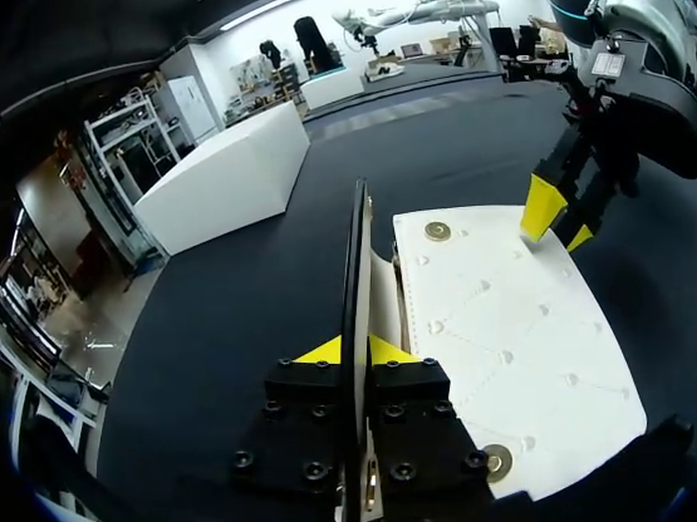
For this image, is the point at <258, 235> less than 80 centimetres away from the camera?
Yes
nearer the camera? the point at <494, 73> or the point at <258, 88>
The point at <494, 73>
Compare the depth of the point at <244, 80> and the point at <285, 177>. Which is farther?
The point at <244, 80>
From where this photo was taken, how far away is the point at <401, 168>? No need to be exact. Say it as you would aloud.
Forty-three centimetres
Give me the range from the camera to the point at <210, 255>. No need to be exact. Say it as you would aloud.
Forty-four centimetres
Straight-line distance, the point at <401, 168> to the point at <494, 73>? No need to be exact. Say it as you would aloud.
One hundred seven centimetres
Compute the norm of the vector from the point at <285, 177> to the point at <210, 255>. No need to be exact. Say it as you would aloud.
Twenty centimetres
I'd like to know the distance between the point at <258, 88> and the point at <258, 235>. No need to be exact. Say it as you would aloud.
Five hundred forty-three centimetres
